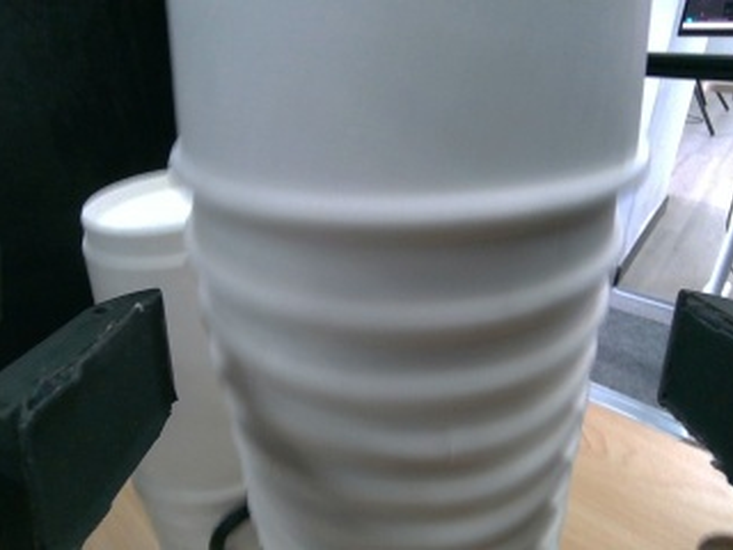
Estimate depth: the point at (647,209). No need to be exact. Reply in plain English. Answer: Close to 183 cm.
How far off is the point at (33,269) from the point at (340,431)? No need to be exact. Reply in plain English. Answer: My estimate is 126 cm.
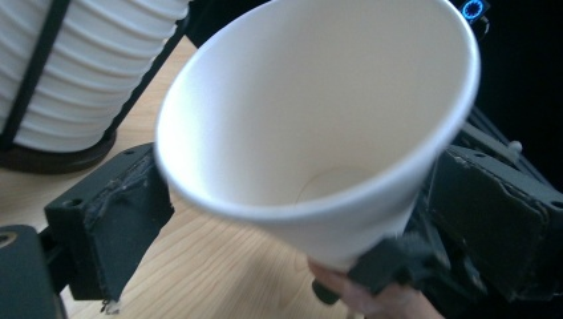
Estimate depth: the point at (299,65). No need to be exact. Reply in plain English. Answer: Close to 10 cm.
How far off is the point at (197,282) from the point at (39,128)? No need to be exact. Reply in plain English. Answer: My estimate is 15 cm.
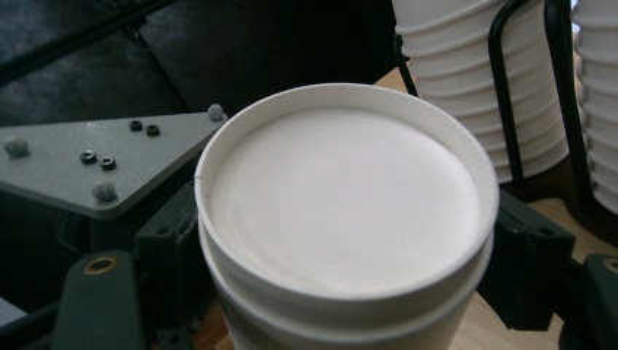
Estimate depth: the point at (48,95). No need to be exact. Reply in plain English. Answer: Close to 89 cm.
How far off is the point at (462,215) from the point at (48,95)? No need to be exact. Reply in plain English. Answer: My estimate is 115 cm.
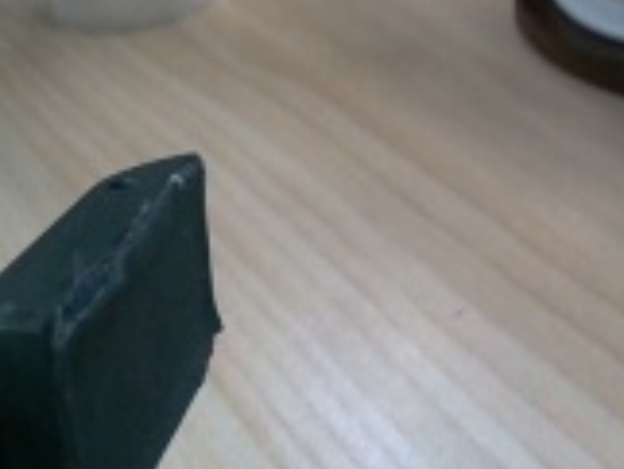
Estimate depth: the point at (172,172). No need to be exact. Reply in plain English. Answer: Close to 9 cm.
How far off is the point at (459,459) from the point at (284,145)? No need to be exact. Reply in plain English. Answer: My estimate is 10 cm.
